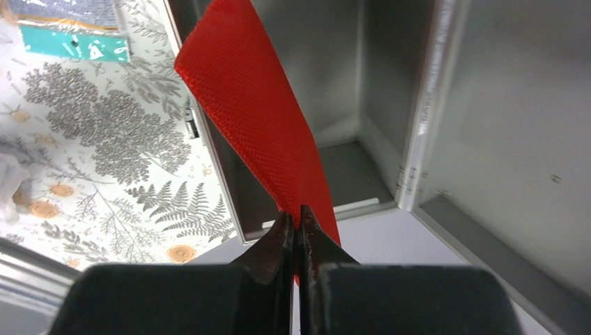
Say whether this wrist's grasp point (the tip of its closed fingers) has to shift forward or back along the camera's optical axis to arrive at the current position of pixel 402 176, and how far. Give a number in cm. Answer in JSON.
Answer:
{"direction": "forward", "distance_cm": 12.2}

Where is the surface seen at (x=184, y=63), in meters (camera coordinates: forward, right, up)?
(0.077, -0.029, 0.028)

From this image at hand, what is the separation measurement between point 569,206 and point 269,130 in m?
0.205

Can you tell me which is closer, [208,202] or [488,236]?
[488,236]

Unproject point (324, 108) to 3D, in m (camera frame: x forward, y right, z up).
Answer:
(0.338, 0.029, 0.070)

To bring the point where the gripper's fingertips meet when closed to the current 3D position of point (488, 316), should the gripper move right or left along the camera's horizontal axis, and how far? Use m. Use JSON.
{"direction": "right", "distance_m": 0.020}

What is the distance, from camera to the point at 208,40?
89 millimetres

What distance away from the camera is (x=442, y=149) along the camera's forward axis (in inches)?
10.24

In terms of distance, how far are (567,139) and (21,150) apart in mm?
452

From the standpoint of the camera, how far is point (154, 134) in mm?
318

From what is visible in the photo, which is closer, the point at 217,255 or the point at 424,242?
the point at 424,242

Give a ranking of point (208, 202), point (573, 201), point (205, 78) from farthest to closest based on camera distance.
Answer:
point (208, 202)
point (573, 201)
point (205, 78)

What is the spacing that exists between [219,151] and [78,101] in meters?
0.169

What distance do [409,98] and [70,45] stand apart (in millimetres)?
278

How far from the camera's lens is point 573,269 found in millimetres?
205

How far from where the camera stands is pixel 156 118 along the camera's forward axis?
30.7cm

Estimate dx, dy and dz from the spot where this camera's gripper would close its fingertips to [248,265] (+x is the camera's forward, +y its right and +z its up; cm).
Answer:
(-7.5, -1.1, -0.5)

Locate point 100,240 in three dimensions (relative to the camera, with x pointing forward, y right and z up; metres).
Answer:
(0.396, -0.263, -0.092)

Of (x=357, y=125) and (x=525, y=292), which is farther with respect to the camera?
(x=357, y=125)

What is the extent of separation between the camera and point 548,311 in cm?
20.9

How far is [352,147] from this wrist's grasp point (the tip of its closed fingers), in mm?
231

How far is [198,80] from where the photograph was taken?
81 millimetres

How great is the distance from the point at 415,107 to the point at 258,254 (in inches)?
7.42

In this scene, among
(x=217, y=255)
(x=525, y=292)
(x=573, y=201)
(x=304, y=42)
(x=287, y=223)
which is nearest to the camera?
(x=287, y=223)

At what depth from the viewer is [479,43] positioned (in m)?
0.195

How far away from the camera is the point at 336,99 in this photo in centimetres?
33.4

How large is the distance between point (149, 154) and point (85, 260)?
0.689 ft
